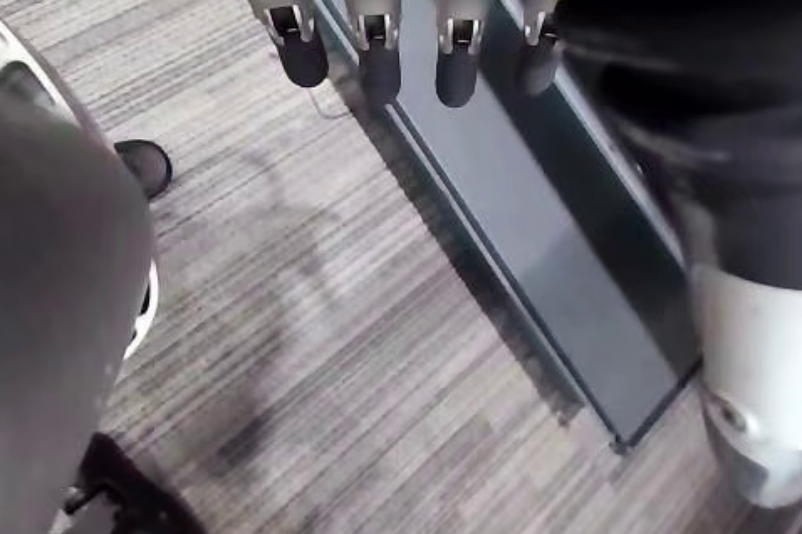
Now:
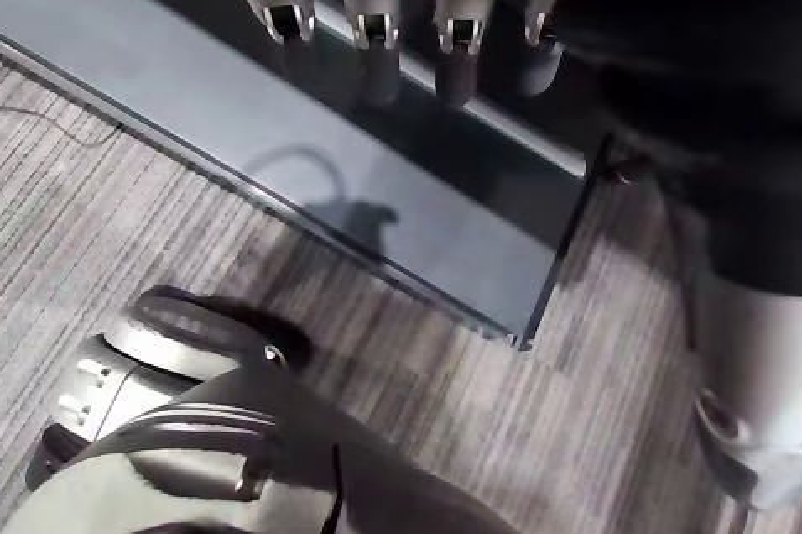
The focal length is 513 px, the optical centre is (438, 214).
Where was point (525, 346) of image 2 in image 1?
[621, 450]
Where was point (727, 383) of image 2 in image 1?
on the gripper
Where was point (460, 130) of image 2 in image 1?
[637, 239]
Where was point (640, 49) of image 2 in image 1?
on the gripper
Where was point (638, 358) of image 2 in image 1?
[680, 502]
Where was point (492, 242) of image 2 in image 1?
[627, 347]
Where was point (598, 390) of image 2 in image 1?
[636, 515]
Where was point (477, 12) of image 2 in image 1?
on the gripper
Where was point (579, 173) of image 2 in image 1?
hidden
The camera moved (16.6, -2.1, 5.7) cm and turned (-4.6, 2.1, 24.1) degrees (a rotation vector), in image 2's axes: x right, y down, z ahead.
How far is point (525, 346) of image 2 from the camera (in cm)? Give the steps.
Match in image 1: (621, 450)
Lens distortion: small
With the camera's turn undone = (621, 450) rotated by (4.6, -2.1, -24.1) degrees = (665, 314)
Shift in x = 665 - 525 = 140 px
Pixels from centre = 665 - 438 = 227 px
Depth = (focal length · move right - pixels from centre · move ahead) / shift = (513 · 16.6 - 227 · 5.7) / 140 = (8515.8 - 1293.9) / 140 = 7221.9 / 140 = 51.6 cm
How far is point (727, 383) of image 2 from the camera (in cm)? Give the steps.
Match in image 1: it moves with the camera, so can't triangulate
Depth by eye ≈ 9.3 cm
